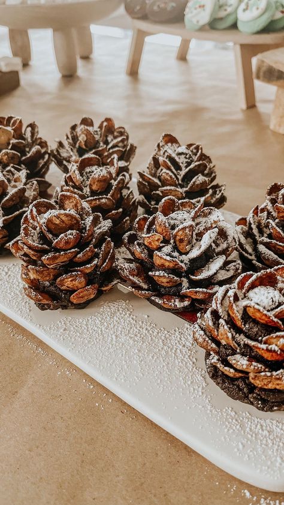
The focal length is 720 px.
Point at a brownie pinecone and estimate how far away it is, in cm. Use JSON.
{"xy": [180, 255], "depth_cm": 41.9}
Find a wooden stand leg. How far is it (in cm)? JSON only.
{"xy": [244, 75], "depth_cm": 77.8}
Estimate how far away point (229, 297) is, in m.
0.385
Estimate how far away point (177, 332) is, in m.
0.434
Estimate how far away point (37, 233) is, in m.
0.428
